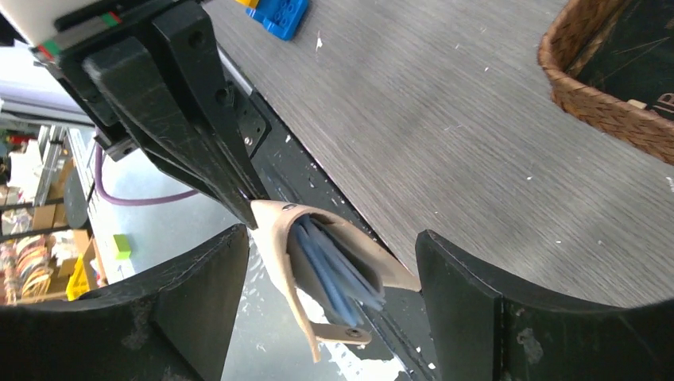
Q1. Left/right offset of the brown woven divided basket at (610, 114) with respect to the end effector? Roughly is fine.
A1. 0.15 m to the right

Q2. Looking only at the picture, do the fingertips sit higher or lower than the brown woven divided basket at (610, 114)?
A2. lower

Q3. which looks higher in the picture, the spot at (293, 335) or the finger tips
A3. the finger tips

